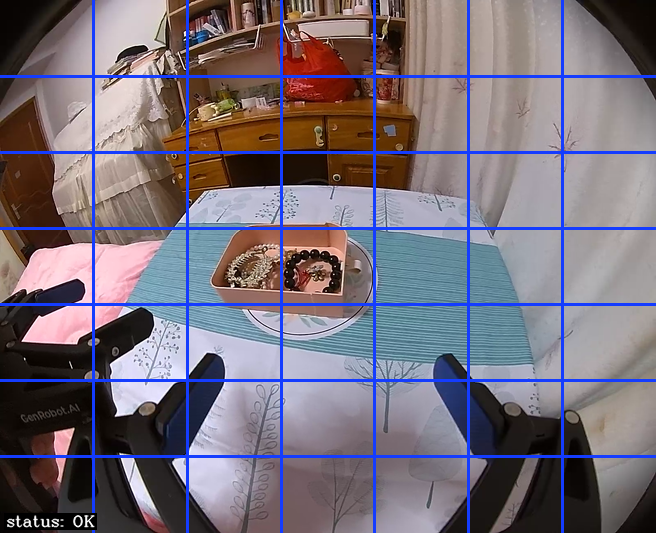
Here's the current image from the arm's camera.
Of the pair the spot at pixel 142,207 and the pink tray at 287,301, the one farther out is the spot at pixel 142,207.
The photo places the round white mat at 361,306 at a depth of 328 mm.
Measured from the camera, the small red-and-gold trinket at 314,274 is 361 mm away.
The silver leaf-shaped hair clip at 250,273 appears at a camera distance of 333 mm.
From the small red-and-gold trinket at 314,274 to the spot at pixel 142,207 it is 1384 mm.
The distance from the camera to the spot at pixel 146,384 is 259 mm.
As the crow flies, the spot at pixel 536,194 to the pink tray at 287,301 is 386 mm.
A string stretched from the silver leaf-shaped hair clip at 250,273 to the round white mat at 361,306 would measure 156 mm.
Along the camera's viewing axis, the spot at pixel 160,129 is 957 mm out.
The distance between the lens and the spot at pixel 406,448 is 211 mm.
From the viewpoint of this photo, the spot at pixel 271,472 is 200 mm away.
